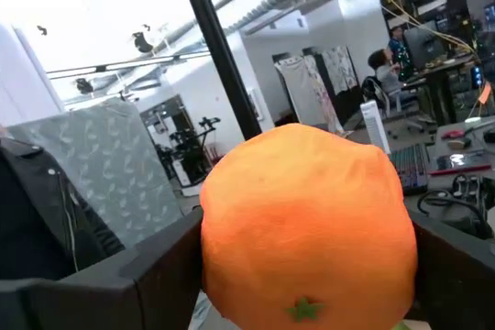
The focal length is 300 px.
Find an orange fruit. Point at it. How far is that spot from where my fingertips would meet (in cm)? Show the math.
Where the fingertips would meet: at (305, 217), depth ~ 10.9 cm
Orange fruit: at (306, 239), depth ~ 7.7 cm
Ahead = object depth - fingertip depth = 7.7 - 10.9 = -3.2 cm
Right of the fingertips ~ -0.3 cm
Down from the fingertips ~ 0.0 cm
Straight-line distance = sqrt(ahead**2 + right**2 + down**2) = sqrt((-3.2)**2 + (-0.3)**2 + 0.0**2) = 3.2 cm
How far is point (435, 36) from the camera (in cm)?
331.1
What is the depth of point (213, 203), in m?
0.09
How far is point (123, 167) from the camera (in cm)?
216.8
